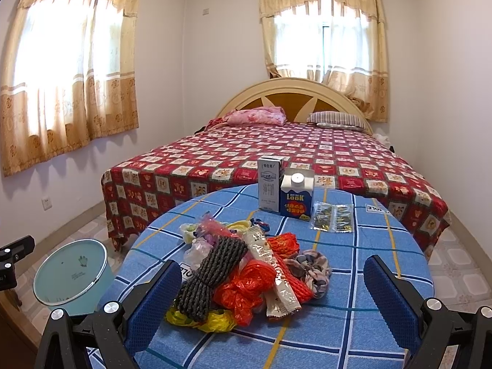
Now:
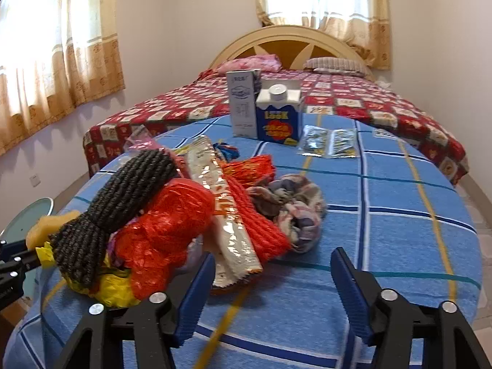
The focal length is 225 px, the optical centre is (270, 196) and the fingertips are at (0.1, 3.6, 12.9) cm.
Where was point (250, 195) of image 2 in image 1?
[286, 264]
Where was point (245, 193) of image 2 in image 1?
[283, 264]
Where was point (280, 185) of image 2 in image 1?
[305, 258]
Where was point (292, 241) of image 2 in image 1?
[314, 292]
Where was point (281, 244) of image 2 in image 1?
[309, 295]
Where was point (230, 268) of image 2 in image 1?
[285, 307]
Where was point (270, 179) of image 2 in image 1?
[297, 253]
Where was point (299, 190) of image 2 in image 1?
[315, 261]
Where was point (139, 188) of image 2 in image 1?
[230, 263]
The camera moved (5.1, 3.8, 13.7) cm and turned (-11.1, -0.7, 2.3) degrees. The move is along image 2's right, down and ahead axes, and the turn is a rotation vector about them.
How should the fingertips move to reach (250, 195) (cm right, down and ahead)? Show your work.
In image 1: (286, 264)
Lens distortion: small
Without the rotation = (286, 264) rotated by (11.1, 0.7, -2.3) degrees = (290, 218)
Disparity in x = 290 - 250 = 40 px
Pixels from centre = 290 - 270 = 20 px
Depth = (focal length × move right - pixels from centre × move ahead) / disparity = (225 × 5.1 - 20 × 13.7) / 40 = (1147.5 - 274) / 40 = 873.5 / 40 = 21.8 cm
Right of the camera = (x - centre x) × depth / focal length = (250 - 270) × 21.8 / 225 = -1.9 cm
Down from the camera = (y - centre y) × depth / focal length = (195 - 196) × 21.8 / 225 = -0.1 cm
From the fingertips = (right, down, depth) - fingertips = (-1.9, -0.1, 21.8) - (0.1, 3.6, 12.9) = (-2.0, -3.7, 8.9) cm
If I closed now, would that point be between the fingertips? no
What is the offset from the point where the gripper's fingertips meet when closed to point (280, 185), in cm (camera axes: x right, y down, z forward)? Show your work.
In image 1: (305, 258)
Lens distortion: too large to triangulate
Estimated depth ≈ 21.3 cm
Right of the camera = (x - centre x) × depth / focal length = (280 - 270) × 21.3 / 225 = 0.9 cm
Down from the camera = (y - centre y) × depth / focal length = (185 - 196) × 21.3 / 225 = -1.0 cm
From the fingertips = (right, down, depth) - fingertips = (0.9, -1.0, 21.3) - (0.1, 3.6, 12.9) = (0.8, -4.6, 8.4) cm
If I closed now, would that point be between the fingertips? no
